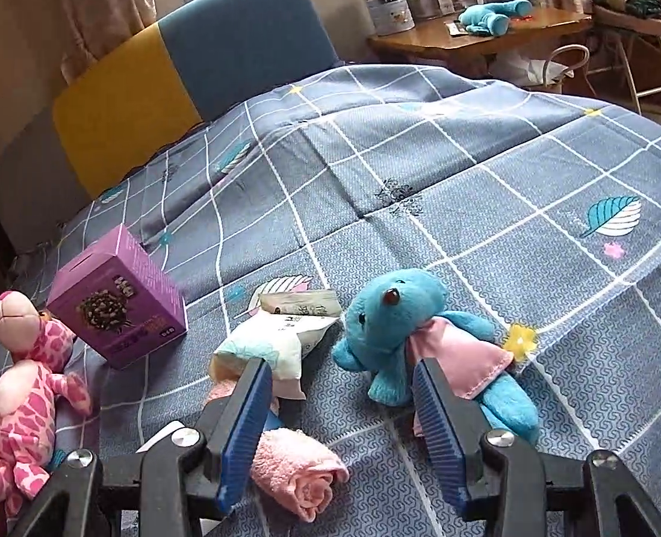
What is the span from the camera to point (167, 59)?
29.48 inches

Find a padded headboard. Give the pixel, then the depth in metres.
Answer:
(193,58), 0.759 metres

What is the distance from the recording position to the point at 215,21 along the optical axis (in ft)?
2.40

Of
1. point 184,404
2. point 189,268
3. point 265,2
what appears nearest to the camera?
point 184,404

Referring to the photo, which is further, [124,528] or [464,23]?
[464,23]

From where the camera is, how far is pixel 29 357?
1.136 ft

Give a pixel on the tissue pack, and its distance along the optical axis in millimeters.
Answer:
[271, 347], 254 millimeters

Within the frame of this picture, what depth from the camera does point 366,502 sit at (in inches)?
7.51

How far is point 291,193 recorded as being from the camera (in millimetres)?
464

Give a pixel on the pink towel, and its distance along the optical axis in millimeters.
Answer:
(295, 467), 181 millimeters

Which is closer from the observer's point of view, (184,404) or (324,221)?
(184,404)

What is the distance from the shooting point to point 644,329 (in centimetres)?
18.3

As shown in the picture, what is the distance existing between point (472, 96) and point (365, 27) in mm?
779

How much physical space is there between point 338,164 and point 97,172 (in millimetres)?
749

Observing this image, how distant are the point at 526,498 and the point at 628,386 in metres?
0.18

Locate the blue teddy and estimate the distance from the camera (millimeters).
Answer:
[398,322], 212 millimeters

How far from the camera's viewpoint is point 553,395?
0.608ft

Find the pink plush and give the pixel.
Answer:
[18, 418]

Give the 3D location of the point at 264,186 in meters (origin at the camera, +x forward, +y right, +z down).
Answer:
(0.495, -0.091, -0.113)

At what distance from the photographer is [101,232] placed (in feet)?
2.07

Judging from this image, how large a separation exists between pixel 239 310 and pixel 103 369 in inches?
7.21

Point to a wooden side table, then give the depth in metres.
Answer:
[432, 42], 0.753 metres

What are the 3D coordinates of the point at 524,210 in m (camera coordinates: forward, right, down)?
(0.312, 0.182, -0.055)
